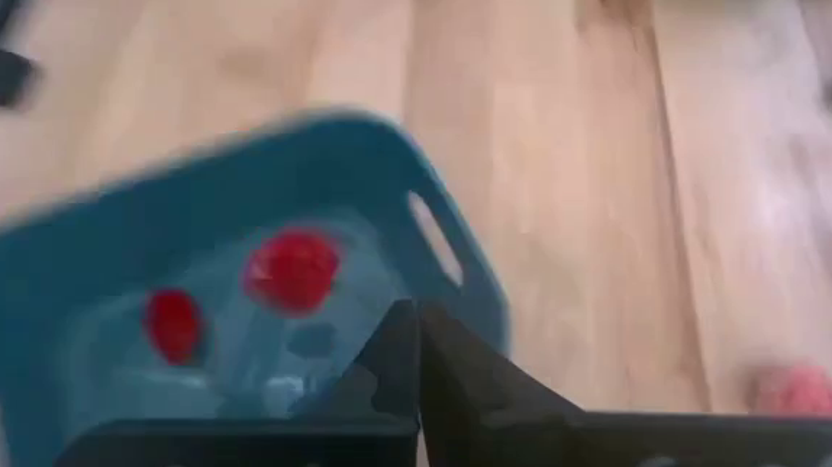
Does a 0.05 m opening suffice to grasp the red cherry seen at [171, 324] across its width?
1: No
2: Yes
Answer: 2
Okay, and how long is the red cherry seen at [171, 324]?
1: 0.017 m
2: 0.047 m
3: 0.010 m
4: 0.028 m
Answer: 4
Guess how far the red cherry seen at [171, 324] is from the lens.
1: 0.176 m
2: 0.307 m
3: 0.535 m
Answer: 1
